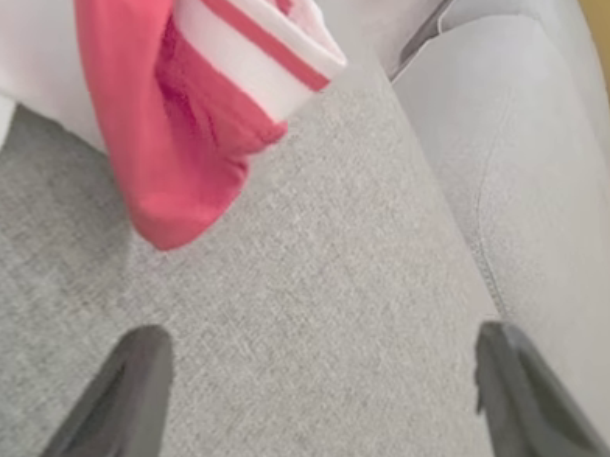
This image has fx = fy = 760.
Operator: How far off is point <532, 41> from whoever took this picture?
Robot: 132.3 centimeters
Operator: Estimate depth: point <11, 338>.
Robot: 13.8 centimeters
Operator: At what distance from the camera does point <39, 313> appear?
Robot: 14.5 centimeters
